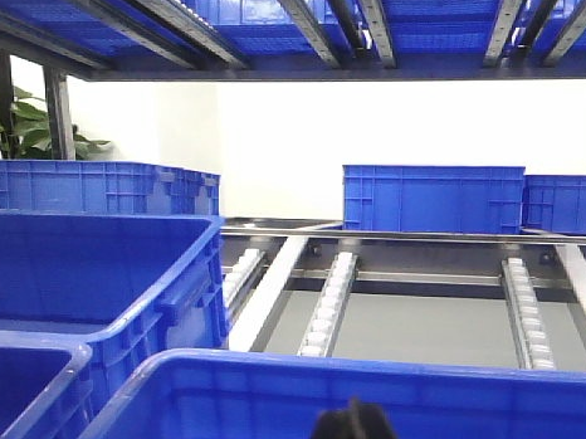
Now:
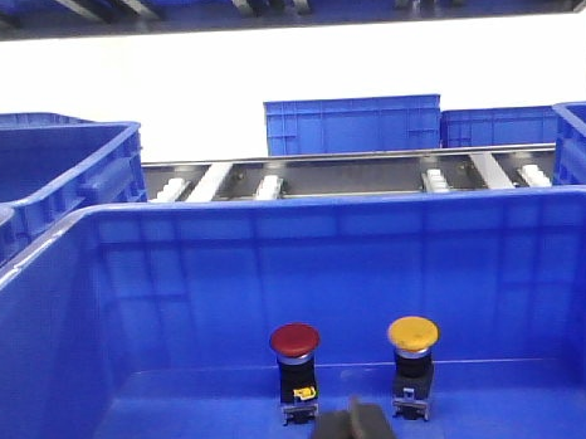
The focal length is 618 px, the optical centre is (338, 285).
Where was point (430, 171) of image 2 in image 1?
[511, 260]
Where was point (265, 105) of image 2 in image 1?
[345, 167]
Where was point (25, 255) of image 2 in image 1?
[98, 425]
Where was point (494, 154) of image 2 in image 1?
[582, 246]
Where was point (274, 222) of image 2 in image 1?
[351, 384]
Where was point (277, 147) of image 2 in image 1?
[353, 210]
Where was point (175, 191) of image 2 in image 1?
[249, 263]
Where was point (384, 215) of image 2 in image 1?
[469, 390]
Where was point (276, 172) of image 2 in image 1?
[350, 249]
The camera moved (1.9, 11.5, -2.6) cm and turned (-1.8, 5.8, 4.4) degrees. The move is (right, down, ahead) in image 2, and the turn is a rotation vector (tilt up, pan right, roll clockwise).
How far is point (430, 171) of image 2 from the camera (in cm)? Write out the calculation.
Same point in image 1: (511, 260)
Lens distortion: small
Without the rotation = (511, 260) rotated by (1.8, -5.8, -4.4) degrees = (442, 231)
Disparity in y = 231 - 171 = 60 px
Pixels from centre = 231 - 285 = -54 px
Depth = (focal length · move down - pixels from centre · move ahead) / disparity = (618 · 11.5 - (-54) · (-2.6)) / 60 = (7107 - 140.4) / 60 = 6966.6 / 60 = 116.1 cm
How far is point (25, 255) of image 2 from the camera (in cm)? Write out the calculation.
Same point in image 1: (98, 425)
Lens distortion: small
Without the rotation = (98, 425) rotated by (1.8, -5.8, -4.4) degrees = (36, 432)
Disparity in y = 432 - 255 = 177 px
Pixels from centre = 432 - 285 = 147 px
Depth = (focal length · move down - pixels from centre · move ahead) / disparity = (618 · 11.5 - 147 · (-2.6)) / 177 = (7107 - (-382.2)) / 177 = 7489.2 / 177 = 42.3 cm
